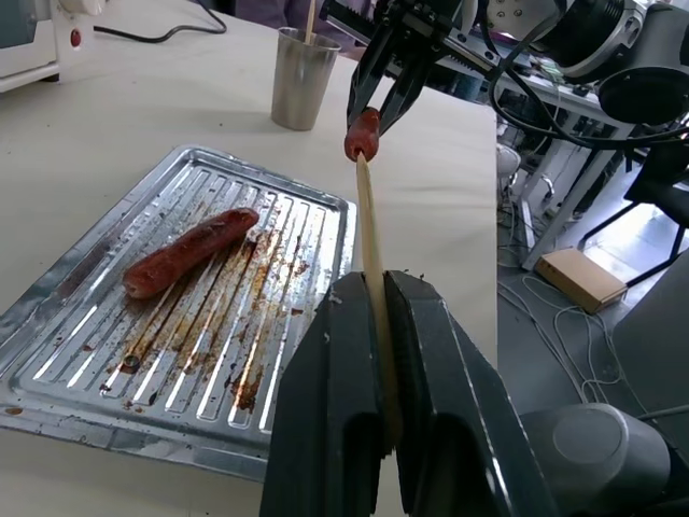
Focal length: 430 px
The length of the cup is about 4 inches.
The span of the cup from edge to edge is 2 inches.
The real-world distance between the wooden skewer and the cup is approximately 14 inches.
